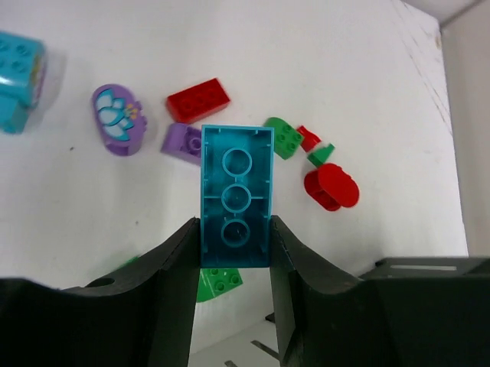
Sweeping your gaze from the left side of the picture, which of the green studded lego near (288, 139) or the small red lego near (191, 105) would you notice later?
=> the green studded lego
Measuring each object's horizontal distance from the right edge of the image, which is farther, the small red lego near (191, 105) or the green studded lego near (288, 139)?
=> the small red lego
